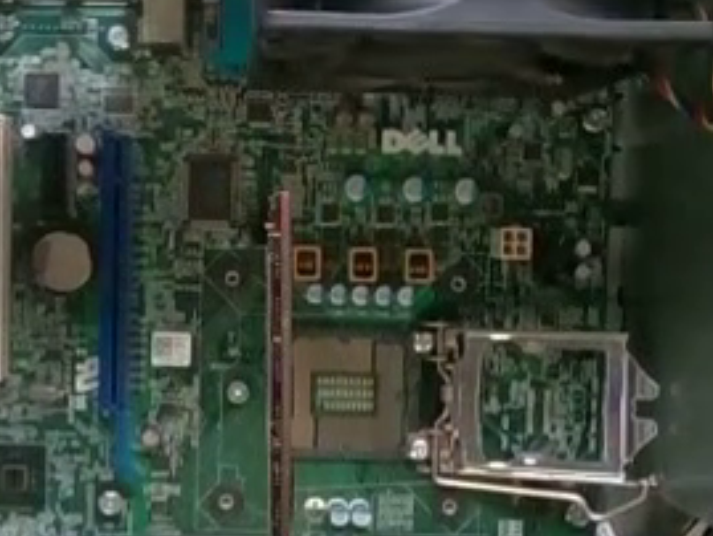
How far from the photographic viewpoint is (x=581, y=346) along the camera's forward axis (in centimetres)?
34.4

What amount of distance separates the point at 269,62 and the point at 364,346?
123mm

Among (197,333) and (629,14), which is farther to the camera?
(197,333)

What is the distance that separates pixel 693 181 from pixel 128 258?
176 mm

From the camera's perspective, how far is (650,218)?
0.354 metres

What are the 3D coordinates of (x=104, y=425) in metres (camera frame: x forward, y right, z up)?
(0.344, -0.085, -0.053)

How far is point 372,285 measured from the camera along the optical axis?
1.159 ft

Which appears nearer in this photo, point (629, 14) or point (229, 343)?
point (629, 14)

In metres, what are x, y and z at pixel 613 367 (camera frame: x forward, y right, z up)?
(0.343, 0.079, -0.031)

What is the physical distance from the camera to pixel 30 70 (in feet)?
1.106

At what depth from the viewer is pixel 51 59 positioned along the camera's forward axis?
33.8 cm

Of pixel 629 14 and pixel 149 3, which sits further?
pixel 149 3

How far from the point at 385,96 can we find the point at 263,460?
0.418ft

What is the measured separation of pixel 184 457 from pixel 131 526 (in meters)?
0.030

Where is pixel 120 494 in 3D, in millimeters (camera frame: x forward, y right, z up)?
(345, -80, -77)

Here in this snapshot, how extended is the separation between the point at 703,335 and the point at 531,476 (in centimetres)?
7.0

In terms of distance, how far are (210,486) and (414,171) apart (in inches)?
4.94

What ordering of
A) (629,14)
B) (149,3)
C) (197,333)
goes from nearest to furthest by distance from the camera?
(629,14) → (149,3) → (197,333)

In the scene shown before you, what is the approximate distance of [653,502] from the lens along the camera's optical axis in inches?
14.95

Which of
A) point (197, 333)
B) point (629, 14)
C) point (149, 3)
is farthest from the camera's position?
point (197, 333)

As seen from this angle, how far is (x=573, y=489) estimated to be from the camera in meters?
0.349

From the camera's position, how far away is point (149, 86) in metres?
0.343

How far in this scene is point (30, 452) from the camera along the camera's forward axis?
0.339 meters
